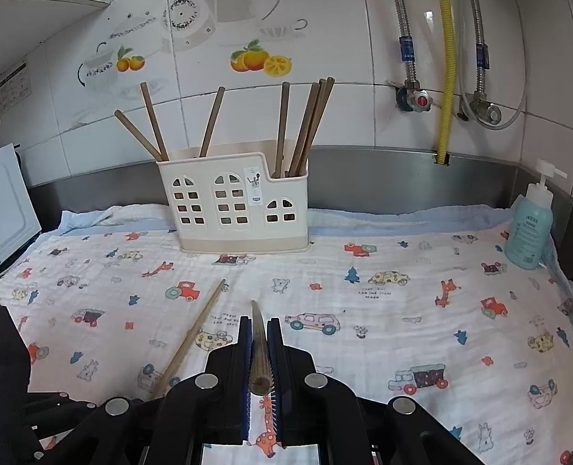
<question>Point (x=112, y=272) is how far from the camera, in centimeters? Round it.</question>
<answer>36 centimeters.</answer>
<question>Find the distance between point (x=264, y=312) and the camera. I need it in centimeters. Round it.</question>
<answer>29 centimeters.</answer>
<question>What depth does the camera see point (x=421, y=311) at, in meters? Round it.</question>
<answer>0.28 meters.</answer>
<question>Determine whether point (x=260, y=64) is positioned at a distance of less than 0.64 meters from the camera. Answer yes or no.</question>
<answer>Yes.</answer>
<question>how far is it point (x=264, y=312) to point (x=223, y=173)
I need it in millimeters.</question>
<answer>170 millimeters.</answer>
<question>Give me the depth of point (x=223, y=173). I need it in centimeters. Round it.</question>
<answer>34 centimeters.</answer>
